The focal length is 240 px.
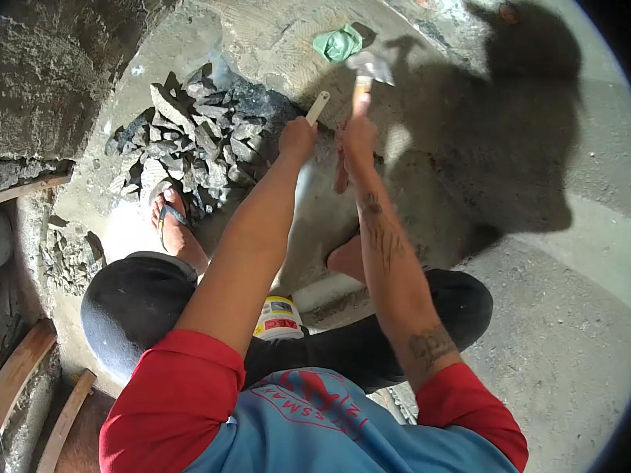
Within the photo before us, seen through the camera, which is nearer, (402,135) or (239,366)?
(239,366)

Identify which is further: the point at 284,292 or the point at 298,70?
the point at 284,292

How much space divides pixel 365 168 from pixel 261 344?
364 mm

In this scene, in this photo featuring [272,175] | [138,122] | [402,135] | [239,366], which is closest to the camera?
[239,366]

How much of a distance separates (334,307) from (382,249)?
1.670 ft

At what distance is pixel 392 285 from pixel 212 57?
67.2cm

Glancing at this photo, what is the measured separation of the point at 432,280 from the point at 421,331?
0.459 ft

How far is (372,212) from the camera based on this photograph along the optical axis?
36.4 centimetres

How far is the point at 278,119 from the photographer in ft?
1.883

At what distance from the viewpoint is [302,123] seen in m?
0.488

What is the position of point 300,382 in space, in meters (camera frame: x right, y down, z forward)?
(-0.016, 0.192, 0.279)

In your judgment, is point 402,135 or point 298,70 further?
point 402,135

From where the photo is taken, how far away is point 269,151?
1.968 ft

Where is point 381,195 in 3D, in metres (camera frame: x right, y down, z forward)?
(0.104, -0.063, 0.367)

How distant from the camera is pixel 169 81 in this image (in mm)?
452

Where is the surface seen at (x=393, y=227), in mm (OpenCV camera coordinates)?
(116, -14, 348)

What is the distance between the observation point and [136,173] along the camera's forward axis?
51.4 cm

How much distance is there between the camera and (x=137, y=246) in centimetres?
55.2

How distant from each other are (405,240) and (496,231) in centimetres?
76.8

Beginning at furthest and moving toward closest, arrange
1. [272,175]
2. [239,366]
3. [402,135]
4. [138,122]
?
[402,135], [138,122], [272,175], [239,366]

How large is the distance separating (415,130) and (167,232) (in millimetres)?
747

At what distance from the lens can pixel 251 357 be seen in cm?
39.0

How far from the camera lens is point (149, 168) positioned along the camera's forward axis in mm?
489
